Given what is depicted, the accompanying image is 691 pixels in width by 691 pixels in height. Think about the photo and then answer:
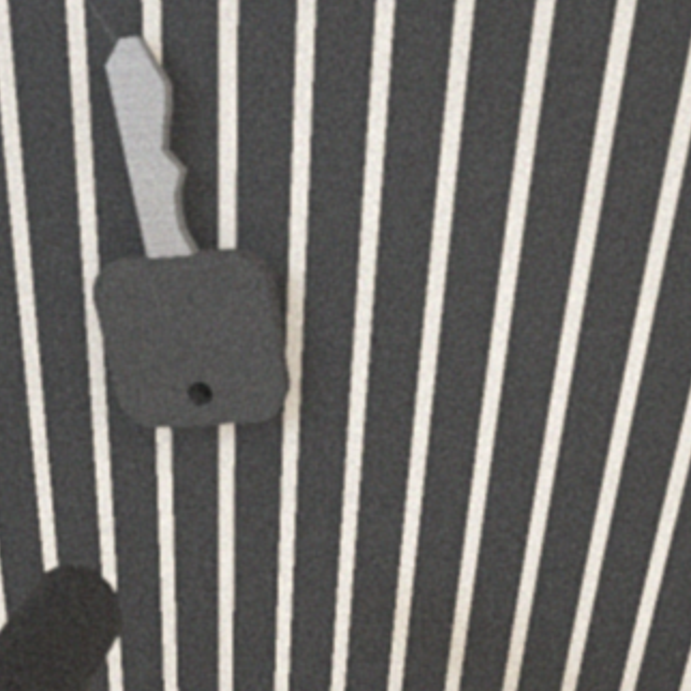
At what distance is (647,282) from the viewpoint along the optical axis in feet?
0.36

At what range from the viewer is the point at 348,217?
0.12 metres

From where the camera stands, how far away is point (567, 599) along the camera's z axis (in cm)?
12.8

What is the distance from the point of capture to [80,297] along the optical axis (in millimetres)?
126

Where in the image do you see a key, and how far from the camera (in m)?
(181, 288), 0.118 m

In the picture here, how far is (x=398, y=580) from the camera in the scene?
13.2 centimetres

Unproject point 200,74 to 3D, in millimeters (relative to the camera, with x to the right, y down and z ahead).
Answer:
(-19, -37, 112)

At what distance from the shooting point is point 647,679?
130 millimetres

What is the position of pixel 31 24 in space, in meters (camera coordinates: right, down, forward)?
(-0.042, -0.043, 0.114)

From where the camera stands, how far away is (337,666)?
14.0 centimetres

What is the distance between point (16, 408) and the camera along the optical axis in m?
0.13
